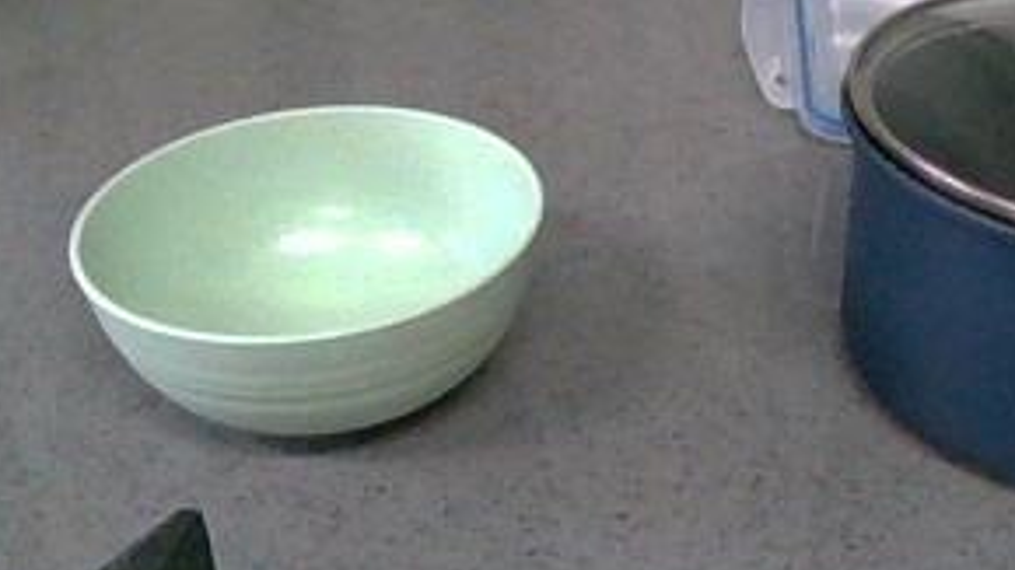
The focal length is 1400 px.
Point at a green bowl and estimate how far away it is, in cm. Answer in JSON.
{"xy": [299, 271], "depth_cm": 45.9}
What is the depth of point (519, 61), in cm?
63.7
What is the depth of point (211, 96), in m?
0.603
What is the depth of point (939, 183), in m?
0.356
